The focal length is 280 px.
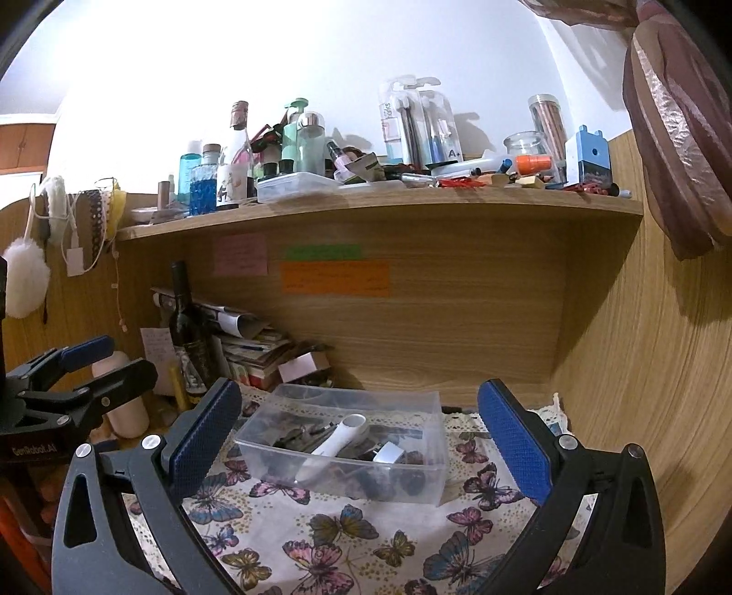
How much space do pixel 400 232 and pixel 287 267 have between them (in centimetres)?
21.9

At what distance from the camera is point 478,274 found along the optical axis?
433 millimetres

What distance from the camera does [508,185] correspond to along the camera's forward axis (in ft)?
0.69

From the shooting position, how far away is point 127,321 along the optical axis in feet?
1.33

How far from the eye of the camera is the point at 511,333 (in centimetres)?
43.8

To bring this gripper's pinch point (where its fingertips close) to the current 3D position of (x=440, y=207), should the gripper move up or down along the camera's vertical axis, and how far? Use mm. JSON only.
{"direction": "up", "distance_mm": 132}

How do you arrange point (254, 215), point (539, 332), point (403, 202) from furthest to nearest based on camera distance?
point (539, 332) > point (254, 215) > point (403, 202)

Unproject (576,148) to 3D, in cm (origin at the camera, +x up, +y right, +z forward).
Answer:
(18.8, 26.4, 22.6)

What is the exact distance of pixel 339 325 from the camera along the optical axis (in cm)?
51.9

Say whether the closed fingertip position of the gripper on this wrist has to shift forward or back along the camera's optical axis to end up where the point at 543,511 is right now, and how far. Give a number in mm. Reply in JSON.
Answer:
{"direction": "back", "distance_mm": 89}

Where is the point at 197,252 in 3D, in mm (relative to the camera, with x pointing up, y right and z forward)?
(119, -373, 570)

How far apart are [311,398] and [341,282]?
0.21 metres

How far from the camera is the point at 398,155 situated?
388mm

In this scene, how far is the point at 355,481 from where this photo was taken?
0.28 m

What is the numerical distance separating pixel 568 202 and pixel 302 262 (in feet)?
1.42

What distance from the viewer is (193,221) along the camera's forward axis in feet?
0.99

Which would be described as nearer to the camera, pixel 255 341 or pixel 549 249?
pixel 549 249

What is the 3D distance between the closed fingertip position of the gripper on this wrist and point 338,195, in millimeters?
184

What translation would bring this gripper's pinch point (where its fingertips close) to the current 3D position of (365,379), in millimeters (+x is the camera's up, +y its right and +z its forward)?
(-108, 12, 401)

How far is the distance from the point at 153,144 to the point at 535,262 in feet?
3.26

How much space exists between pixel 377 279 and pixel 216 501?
1.390 feet

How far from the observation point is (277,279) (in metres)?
0.53

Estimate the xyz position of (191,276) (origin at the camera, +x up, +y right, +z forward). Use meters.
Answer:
(0.065, -0.401, 0.591)

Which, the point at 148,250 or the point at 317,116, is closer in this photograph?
the point at 317,116

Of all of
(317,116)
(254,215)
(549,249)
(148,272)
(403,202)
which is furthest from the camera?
(148,272)

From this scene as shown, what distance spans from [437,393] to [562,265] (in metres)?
0.30

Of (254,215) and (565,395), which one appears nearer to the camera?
(254,215)
